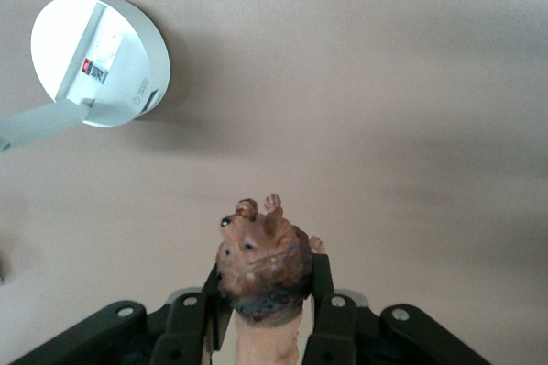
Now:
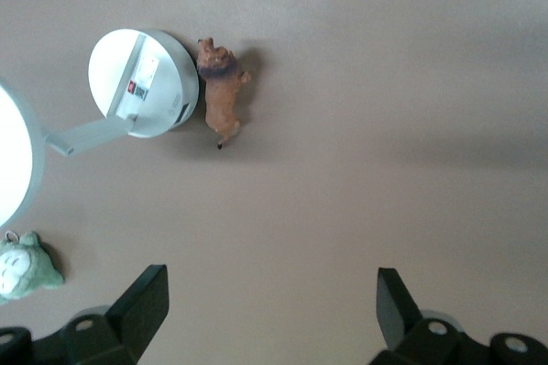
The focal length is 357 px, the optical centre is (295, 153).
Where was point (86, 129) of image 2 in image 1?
[29, 118]
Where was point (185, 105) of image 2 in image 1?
[154, 91]
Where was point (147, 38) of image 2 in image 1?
[107, 9]
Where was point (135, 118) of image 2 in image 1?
[91, 104]
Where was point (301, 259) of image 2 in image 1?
hidden
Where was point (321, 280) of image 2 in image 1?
hidden
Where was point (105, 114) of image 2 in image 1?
[53, 97]
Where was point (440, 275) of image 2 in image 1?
[425, 282]
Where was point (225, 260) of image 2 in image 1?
[195, 263]
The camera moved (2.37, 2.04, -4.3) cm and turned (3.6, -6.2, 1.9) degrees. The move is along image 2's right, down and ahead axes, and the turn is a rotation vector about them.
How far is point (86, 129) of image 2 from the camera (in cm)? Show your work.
Match in image 1: (29, 118)
Lens distortion: small
With the camera's turn undone = (29, 118) rotated by (-3.6, 6.2, -1.9) degrees = (85, 150)
Disparity in y = 150 − 129 = 21 px
Pixels from centre = 150 − 153 = -3 px
Depth = (focal length × move down − pixels from centre × move ahead) / disparity = (357 × 2.04 − (-3) × (-4.3)) / 21 = (728.28 − 12.9) / 21 = 715.38 / 21 = 34.1 cm
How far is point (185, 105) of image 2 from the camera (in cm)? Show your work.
Match in image 1: (154, 91)
Lens distortion: small
With the camera's turn undone = (154, 91) rotated by (-3.6, 6.2, -1.9) degrees = (196, 120)
Disparity in y = 120 − 105 = 15 px
Pixels from centre = 120 − 153 = -33 px
Depth = (focal length × move down − pixels from centre × move ahead) / disparity = (357 × 2.04 − (-33) × (-4.3)) / 15 = (728.28 − 141.9) / 15 = 586.38 / 15 = 39.1 cm
